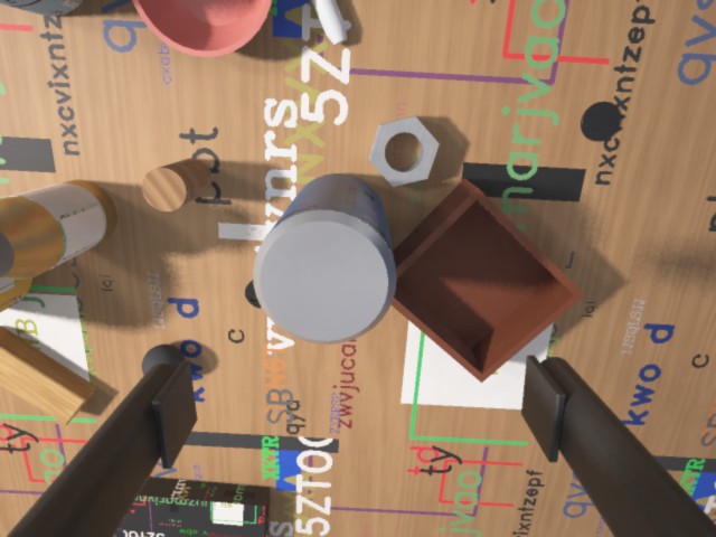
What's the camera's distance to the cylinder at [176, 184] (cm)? About 26.9 cm
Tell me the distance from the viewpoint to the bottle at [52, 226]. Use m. About 0.259 m
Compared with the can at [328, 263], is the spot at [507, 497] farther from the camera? Yes
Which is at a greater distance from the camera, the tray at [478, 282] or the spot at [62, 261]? The tray at [478, 282]
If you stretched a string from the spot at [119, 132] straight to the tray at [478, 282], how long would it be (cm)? About 26.6 cm
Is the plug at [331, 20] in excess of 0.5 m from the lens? No
